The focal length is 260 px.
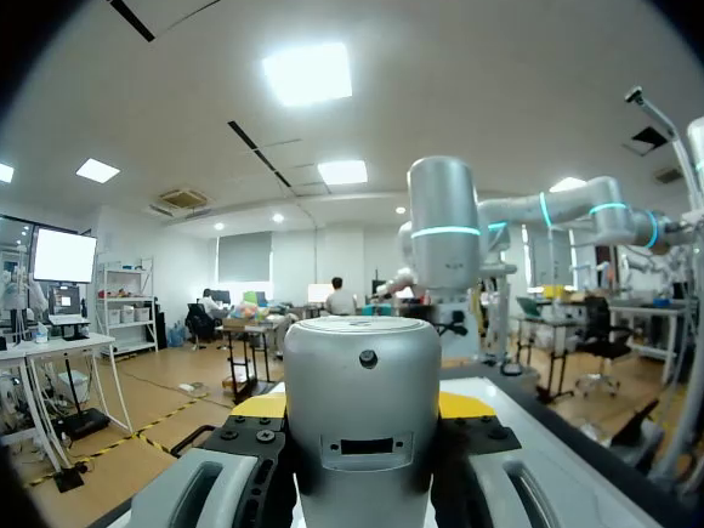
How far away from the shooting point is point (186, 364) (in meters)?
2.994

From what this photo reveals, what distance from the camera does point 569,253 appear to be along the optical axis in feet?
12.328

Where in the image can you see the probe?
[362, 433]

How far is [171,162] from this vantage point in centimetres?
241.3

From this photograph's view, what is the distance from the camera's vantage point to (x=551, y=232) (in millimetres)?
3831

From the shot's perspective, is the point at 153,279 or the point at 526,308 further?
the point at 153,279

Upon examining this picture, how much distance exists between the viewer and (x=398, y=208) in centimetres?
454.4

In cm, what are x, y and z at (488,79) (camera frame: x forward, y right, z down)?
(146.6, 106.1, -153.7)

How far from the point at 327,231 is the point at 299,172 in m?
2.029

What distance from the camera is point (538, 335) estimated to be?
10.155ft

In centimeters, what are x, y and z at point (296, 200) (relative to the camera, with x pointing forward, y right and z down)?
(417.0, -93.0, -106.5)

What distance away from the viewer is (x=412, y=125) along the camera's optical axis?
2.304 meters

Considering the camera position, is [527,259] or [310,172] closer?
[310,172]

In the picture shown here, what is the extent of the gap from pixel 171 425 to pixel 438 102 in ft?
11.652

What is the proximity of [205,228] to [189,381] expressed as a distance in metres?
3.485

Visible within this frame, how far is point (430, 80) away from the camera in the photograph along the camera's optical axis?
1627 mm

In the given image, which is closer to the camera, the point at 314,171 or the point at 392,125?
the point at 392,125

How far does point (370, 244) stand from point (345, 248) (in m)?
0.522
